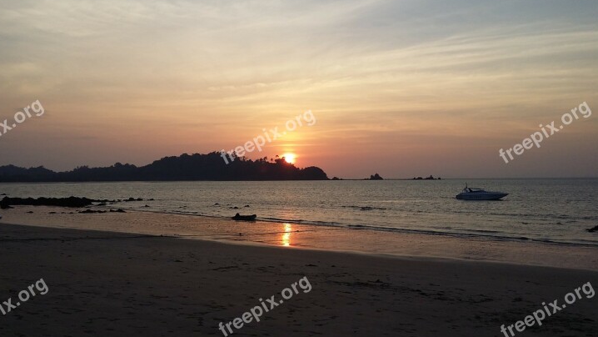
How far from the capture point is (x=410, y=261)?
21127mm

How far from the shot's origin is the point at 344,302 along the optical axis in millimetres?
12293

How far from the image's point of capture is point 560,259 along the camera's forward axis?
23.7 metres

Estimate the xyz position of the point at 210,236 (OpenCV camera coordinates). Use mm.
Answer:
(-5591, 4281, 31663)

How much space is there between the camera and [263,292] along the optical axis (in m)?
13.2

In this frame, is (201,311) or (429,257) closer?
(201,311)

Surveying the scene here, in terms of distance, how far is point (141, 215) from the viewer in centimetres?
5270

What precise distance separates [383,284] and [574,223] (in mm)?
39892

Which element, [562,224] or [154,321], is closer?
[154,321]

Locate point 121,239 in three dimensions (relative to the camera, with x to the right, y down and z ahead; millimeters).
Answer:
(-9524, 3819, 26807)

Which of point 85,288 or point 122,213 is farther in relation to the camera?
point 122,213

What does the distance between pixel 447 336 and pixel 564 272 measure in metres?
11.9

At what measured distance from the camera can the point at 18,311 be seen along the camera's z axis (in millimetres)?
10026

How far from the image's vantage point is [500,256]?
24430 mm

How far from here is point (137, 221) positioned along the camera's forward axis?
44.2m

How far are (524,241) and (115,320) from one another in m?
28.7

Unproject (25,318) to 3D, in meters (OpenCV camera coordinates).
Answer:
(-5.24, 2.87, 9.57)

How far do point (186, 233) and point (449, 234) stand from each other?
18309 millimetres

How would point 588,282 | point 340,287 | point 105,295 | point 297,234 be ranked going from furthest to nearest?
point 297,234 → point 588,282 → point 340,287 → point 105,295

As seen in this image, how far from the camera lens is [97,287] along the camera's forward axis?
12597 mm

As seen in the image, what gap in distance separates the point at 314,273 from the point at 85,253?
945 cm

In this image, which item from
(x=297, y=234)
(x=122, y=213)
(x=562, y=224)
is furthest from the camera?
(x=122, y=213)

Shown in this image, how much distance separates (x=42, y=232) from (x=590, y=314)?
91.9ft
